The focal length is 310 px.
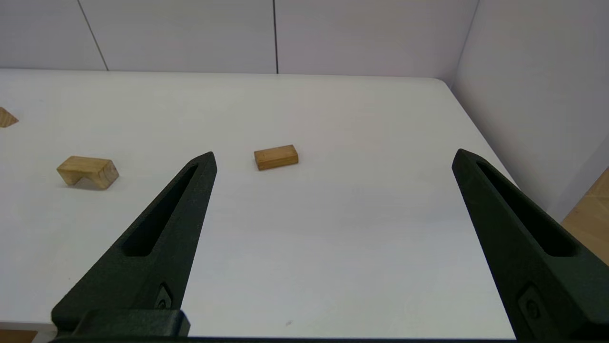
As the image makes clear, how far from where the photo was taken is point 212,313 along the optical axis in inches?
11.45

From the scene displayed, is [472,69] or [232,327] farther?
[472,69]

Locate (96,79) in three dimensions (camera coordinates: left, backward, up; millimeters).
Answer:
(418, -685, 238)

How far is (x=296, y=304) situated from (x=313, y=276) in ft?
0.120

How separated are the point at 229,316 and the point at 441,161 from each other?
1.262ft

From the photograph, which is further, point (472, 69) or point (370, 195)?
point (472, 69)

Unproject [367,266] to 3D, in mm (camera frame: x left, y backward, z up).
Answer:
(-99, -333, -92)

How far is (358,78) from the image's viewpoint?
26.80 inches

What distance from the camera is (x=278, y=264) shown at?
0.334 meters

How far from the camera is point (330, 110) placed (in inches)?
22.55

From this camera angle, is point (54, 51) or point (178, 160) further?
point (54, 51)

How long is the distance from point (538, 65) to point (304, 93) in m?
0.385

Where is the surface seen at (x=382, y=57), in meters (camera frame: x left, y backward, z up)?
(-0.226, -0.640, 0.265)

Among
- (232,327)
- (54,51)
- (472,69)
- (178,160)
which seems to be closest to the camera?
(232,327)

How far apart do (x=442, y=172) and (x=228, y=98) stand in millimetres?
407

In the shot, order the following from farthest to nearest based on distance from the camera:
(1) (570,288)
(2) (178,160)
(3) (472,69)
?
1. (3) (472,69)
2. (2) (178,160)
3. (1) (570,288)

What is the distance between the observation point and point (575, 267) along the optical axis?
0.069m

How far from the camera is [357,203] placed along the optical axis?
402 millimetres

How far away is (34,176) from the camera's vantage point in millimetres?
439

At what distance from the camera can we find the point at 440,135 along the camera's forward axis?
518 mm

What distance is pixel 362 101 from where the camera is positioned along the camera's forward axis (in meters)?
0.601

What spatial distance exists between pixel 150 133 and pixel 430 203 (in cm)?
45.4

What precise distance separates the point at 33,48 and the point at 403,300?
91.1 centimetres
